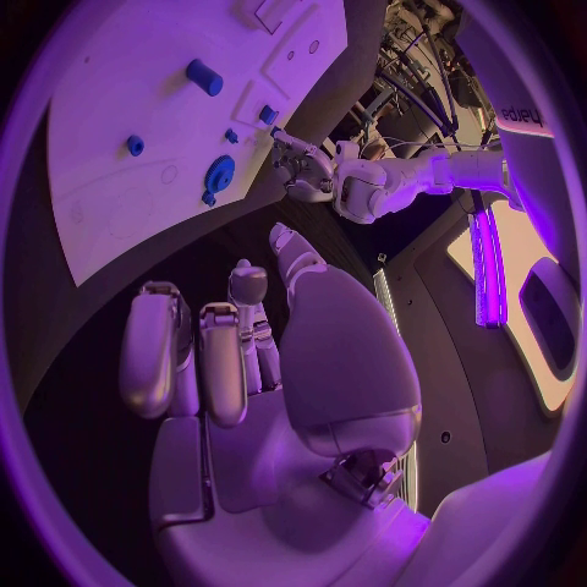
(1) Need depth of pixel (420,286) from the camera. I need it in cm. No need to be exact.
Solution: 167 cm
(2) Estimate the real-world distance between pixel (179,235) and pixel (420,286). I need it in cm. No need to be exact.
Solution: 232 cm
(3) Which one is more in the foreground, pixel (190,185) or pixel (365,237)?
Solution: pixel (190,185)
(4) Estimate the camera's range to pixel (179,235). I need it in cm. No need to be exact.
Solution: 28 cm
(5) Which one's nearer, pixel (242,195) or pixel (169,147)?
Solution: pixel (169,147)
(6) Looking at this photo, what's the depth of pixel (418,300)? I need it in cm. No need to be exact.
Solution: 159 cm
